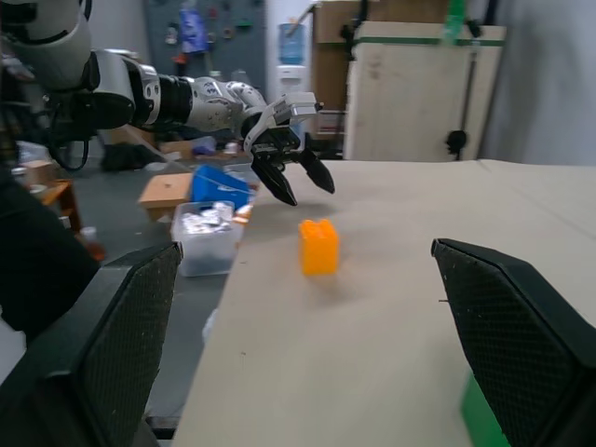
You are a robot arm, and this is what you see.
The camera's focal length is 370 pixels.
measured depth of the spot at pixel 124,397 (cm): 6.6
distance the spot at pixel 490,352 to the spot at pixel 326,177 (cm): 42.7
point-to-point distance the spot at pixel 124,414–the spot at pixel 124,397 (cm): 0.3
depth order the spot at pixel 245,238 vs the spot at pixel 490,352 - farther: spot at pixel 245,238
the spot at pixel 326,177 vs the spot at pixel 480,126 farther: spot at pixel 480,126
the spot at pixel 124,414 camera range (cm): 6.6
range to the spot at pixel 453,296 (cm): 9.3
point-to-point distance the spot at pixel 245,238–the spot at pixel 480,126 (cm): 107.9
